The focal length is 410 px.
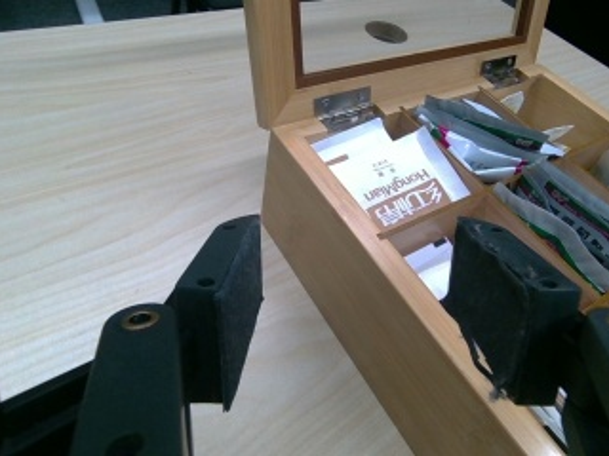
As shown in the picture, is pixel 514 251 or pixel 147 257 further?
pixel 147 257

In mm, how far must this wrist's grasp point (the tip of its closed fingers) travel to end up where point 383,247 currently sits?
58

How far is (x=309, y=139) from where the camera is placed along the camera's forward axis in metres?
0.209

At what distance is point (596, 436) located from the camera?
62 mm

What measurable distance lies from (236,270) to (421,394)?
0.121 metres

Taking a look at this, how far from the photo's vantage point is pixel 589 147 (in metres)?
0.237

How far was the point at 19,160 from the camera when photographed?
26.7 centimetres

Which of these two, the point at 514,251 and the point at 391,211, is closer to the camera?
the point at 514,251

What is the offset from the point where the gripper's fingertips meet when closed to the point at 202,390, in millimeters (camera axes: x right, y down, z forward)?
(-33, 22, -38)

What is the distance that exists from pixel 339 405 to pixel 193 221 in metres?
0.136

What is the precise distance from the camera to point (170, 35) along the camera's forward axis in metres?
0.386

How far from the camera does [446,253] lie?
20.5 centimetres

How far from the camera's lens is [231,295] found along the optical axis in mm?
77

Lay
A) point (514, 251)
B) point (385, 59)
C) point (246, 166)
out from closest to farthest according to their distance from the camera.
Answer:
point (514, 251) < point (385, 59) < point (246, 166)

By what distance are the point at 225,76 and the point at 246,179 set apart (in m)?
0.124

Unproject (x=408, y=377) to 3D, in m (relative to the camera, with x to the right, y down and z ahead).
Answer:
(0.044, 0.063, 0.171)

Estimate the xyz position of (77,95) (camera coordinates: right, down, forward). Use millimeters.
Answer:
(-169, -98, 314)

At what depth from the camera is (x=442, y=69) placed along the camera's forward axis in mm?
252

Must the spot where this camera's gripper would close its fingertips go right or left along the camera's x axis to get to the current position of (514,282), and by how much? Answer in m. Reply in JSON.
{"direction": "right", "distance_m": 0.024}

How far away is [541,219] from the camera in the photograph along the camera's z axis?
18.9 cm

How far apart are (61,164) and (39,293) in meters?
0.095

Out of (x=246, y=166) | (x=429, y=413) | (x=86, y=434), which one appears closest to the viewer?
(x=86, y=434)

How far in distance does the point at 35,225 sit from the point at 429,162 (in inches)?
8.74

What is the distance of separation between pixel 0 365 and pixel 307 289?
14.8 centimetres

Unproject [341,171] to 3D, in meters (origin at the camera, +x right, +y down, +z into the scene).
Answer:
(0.019, -0.028, 0.207)

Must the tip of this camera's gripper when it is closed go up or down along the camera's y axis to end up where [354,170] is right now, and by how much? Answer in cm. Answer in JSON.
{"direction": "up", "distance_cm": 3.7}

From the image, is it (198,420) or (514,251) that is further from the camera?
(198,420)
